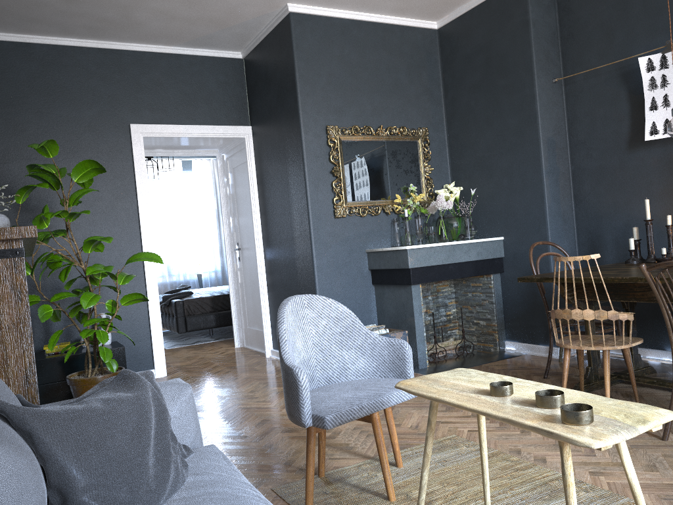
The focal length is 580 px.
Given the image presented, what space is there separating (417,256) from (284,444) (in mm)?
1979

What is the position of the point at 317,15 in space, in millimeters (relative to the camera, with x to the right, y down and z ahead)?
(-161, -2044, 4837)

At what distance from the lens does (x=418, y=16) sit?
5213 millimetres

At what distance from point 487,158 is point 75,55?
3655 millimetres

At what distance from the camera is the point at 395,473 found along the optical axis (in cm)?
253

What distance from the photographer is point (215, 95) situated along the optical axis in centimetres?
558

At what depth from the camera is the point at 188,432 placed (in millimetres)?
1926

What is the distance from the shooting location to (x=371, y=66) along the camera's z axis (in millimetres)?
5076

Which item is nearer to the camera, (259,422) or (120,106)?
(259,422)

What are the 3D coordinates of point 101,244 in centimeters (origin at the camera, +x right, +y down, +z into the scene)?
(-172, -13, 426)

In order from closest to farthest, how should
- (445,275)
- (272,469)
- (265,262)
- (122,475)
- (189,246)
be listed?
(122,475)
(272,469)
(445,275)
(265,262)
(189,246)

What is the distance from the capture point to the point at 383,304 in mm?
4932

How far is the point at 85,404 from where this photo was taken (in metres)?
1.34

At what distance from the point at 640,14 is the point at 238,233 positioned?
422cm

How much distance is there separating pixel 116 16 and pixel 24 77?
95cm

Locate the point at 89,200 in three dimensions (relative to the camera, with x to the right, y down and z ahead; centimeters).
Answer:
(-214, -53, 503)

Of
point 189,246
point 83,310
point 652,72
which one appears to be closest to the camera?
point 652,72

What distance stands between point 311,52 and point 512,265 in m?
2.43

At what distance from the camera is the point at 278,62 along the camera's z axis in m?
5.01

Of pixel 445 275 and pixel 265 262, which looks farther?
pixel 265 262

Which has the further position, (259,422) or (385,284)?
(385,284)

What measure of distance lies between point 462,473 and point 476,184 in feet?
10.5

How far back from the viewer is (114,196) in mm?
5125
